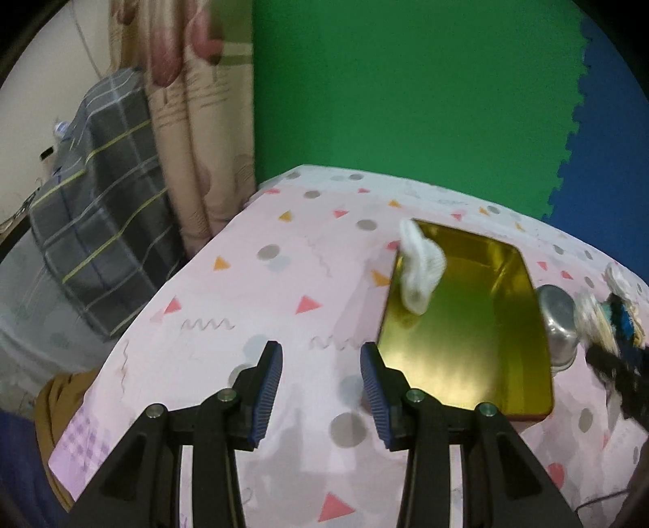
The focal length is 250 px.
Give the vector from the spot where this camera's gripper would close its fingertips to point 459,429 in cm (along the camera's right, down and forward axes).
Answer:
(4.6, 1.4, -6.9)

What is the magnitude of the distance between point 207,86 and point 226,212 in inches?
10.60

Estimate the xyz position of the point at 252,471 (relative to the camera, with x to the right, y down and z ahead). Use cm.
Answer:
(-5.6, 15.8, 15.5)

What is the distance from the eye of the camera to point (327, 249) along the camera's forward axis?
34.2 cm

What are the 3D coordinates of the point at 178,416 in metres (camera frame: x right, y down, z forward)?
(-0.050, 0.048, 0.068)

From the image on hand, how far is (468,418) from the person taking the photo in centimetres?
6.5

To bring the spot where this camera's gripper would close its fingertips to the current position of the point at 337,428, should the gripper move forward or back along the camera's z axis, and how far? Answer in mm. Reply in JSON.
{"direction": "forward", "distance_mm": 52}

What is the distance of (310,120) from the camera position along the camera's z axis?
0.514 meters

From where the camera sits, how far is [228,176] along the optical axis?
0.455 meters

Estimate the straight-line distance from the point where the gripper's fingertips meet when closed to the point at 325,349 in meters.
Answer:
0.111

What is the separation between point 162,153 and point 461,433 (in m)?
0.566

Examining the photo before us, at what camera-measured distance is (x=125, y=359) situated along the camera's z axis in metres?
0.225

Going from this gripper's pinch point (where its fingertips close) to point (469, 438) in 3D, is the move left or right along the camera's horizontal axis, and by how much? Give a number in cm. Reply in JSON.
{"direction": "right", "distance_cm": 5.1}

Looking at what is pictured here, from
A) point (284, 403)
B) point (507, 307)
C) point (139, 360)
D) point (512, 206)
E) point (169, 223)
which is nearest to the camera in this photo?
point (284, 403)

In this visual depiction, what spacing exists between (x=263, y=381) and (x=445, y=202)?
48.0 cm

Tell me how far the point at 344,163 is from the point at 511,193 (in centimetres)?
40.7

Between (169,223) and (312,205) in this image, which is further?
(169,223)

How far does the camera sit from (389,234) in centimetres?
36.0

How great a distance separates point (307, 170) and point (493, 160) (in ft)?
1.418

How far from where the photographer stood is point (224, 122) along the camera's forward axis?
1.258 ft

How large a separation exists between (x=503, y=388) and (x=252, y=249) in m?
0.364

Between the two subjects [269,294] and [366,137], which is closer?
[269,294]

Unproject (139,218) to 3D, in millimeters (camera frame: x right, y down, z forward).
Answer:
(-501, -171, 542)

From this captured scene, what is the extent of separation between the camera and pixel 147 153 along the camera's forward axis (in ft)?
1.679

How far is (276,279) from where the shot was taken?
306 millimetres

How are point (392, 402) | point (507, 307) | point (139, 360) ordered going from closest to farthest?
point (392, 402), point (139, 360), point (507, 307)

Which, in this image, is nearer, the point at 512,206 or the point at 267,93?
the point at 512,206
